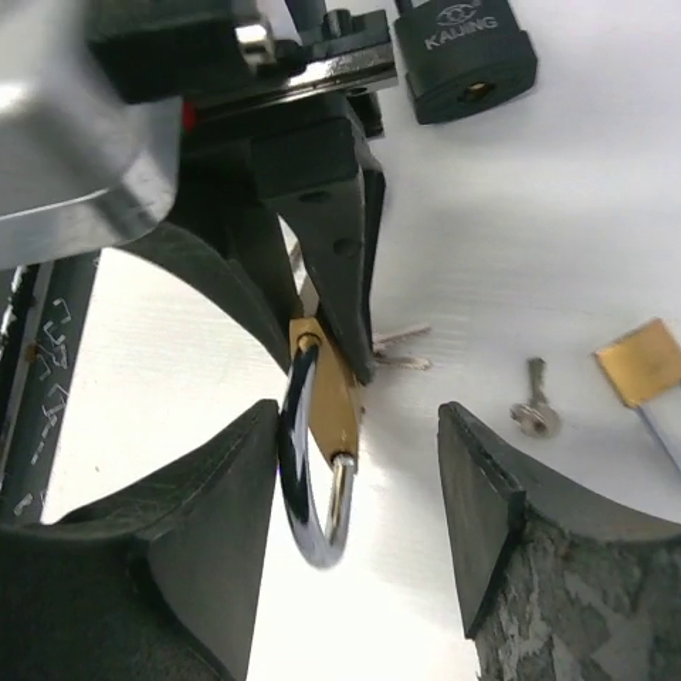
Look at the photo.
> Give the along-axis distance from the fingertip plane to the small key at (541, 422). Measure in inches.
1.7
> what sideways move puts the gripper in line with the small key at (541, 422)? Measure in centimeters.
7.5 right
